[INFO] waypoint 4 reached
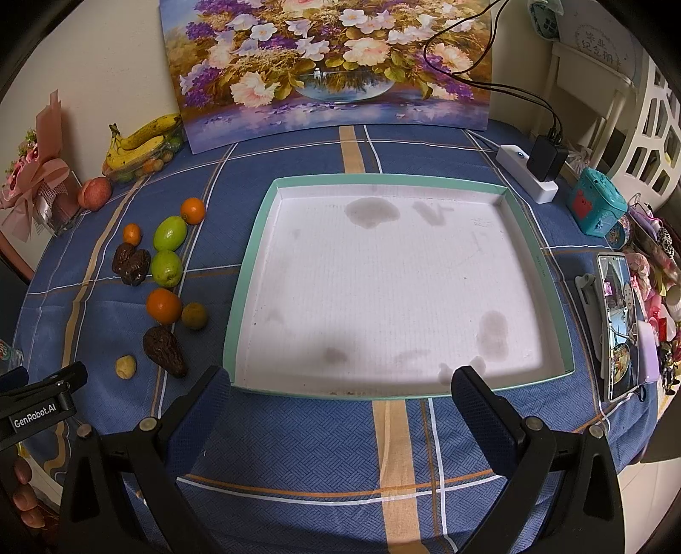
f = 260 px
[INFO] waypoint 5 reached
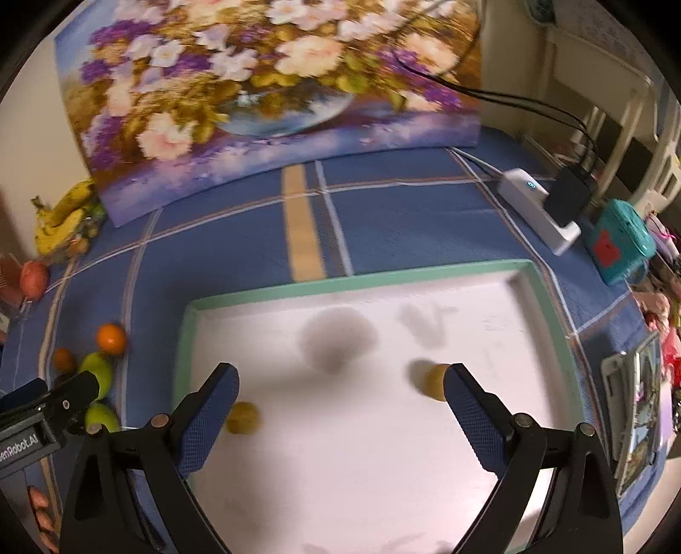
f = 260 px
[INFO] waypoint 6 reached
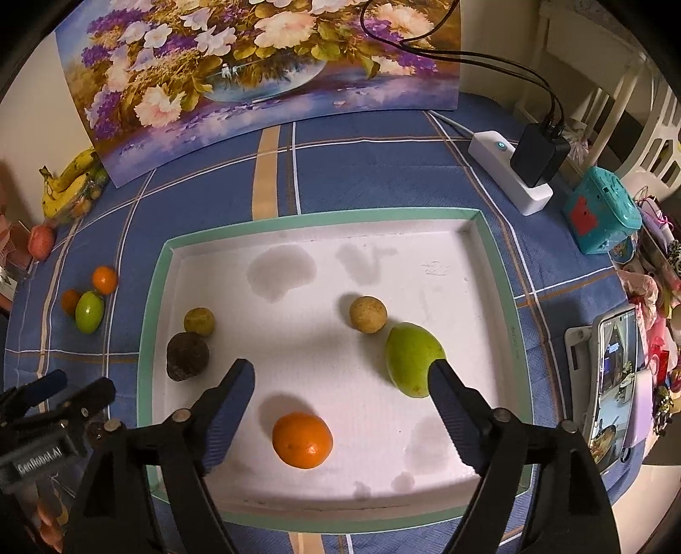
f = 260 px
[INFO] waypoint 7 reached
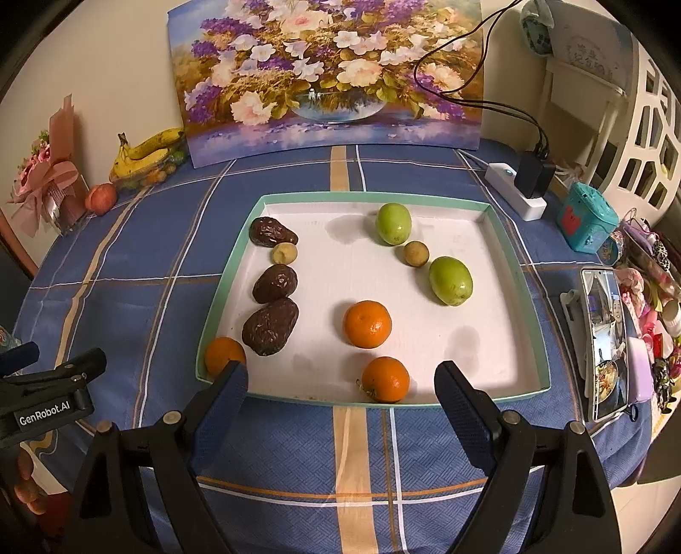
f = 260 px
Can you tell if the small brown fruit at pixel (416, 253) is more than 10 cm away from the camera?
Yes.
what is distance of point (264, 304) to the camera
24.4 cm.
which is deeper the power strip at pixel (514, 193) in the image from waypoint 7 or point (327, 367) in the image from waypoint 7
The power strip at pixel (514, 193) in the image from waypoint 7.
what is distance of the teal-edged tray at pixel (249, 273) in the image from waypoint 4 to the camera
22.7 cm.
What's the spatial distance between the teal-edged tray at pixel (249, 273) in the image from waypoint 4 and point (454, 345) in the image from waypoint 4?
19.0 cm.
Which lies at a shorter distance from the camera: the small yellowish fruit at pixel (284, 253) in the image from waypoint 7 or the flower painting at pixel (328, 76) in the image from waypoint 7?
The small yellowish fruit.
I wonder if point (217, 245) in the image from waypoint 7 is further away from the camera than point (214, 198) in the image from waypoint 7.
No.
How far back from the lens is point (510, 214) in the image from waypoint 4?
25.5 cm.
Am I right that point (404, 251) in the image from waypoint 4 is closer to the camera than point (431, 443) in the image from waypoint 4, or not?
No.
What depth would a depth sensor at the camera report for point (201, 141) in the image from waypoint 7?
40.5 cm.
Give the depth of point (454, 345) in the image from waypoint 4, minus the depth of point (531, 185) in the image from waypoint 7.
-7.4 cm.
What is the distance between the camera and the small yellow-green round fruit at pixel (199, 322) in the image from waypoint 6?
18.2 cm.
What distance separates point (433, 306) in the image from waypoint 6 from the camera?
19.4 cm.
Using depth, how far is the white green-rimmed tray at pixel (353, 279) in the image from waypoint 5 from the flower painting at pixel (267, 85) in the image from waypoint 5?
25.0 cm.
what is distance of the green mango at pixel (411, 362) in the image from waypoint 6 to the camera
14.8 cm.
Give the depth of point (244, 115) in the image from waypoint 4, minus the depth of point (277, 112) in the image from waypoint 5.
11.3 cm.
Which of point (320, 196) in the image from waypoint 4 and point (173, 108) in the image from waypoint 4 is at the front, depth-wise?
Point (320, 196) in the image from waypoint 4.
